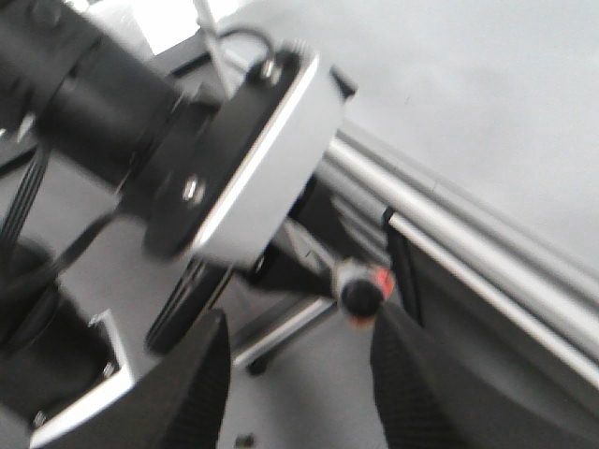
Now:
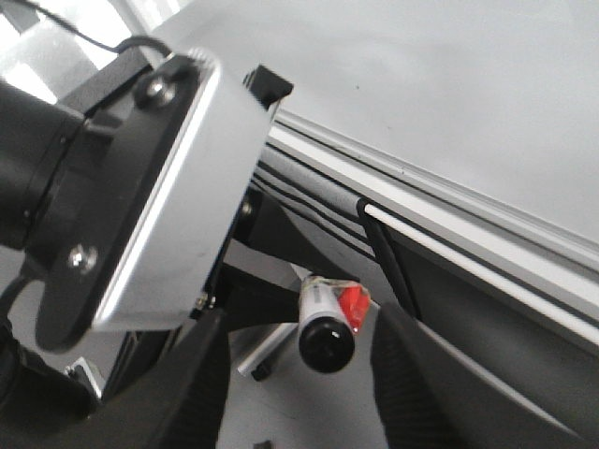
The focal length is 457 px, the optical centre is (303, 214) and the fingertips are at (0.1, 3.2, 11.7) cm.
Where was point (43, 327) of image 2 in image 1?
[153, 239]
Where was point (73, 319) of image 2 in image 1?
[181, 236]
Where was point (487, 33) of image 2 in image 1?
[536, 70]
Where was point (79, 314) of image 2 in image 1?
[185, 234]
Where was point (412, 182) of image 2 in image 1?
[440, 200]
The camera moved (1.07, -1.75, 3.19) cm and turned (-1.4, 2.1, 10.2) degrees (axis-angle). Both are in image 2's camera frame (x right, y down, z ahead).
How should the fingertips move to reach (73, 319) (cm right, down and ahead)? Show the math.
In image 1: (181, 236)
Lens distortion: small
With the camera's turn undone = (181, 236) rotated by (1.4, -2.1, -10.2) degrees = (168, 248)
Parallax in x = 168 − 73 = 95 px
Pixels from centre = 168 − 303 = -135 px
Depth = (focal length × move right − pixels from centre × move ahead) / parallax = (457 × 1.07 − (-135) × 3.19) / 95 = (488.99 − (-430.65)) / 95 = 919.64 / 95 = 9.7 cm
Right of the camera = (x − centre x) × depth / focal length = (73 − 303) × 9.7 / 457 = -4.9 cm
Down from the camera = (y − centre y) × depth / focal length = (319 − 214) × 9.7 / 457 = 2.2 cm
Offset = (right, down, depth) − fingertips = (-4.9, 2.2, 9.7) − (0.1, 3.2, 11.7) = (-5.0, -1.0, -2.0) cm
Would the fingertips close on that exact spot? maybe
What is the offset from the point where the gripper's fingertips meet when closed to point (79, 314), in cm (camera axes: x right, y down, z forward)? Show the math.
In image 1: (185, 234)
Lens distortion: small
With the camera's turn undone = (185, 234) rotated by (1.4, -2.1, -10.2) degrees = (172, 245)
Parallax in x = 172 − 79 = 93 px
Pixels from centre = 172 − 303 = -131 px
Depth = (focal length × move right − pixels from centre × move ahead) / parallax = (457 × 1.07 − (-131) × 3.19) / 93 = (488.99 − (-417.89)) / 93 = 906.88 / 93 = 9.8 cm
Right of the camera = (x − centre x) × depth / focal length = (79 − 303) × 9.8 / 457 = -4.8 cm
Down from the camera = (y − centre y) × depth / focal length = (314 − 214) × 9.8 / 457 = 2.1 cm
Offset = (right, down, depth) − fingertips = (-4.8, 2.1, 9.8) − (0.1, 3.2, 11.7) = (-4.9, -1.1, -1.9) cm
Would the fingertips close on that exact spot? no
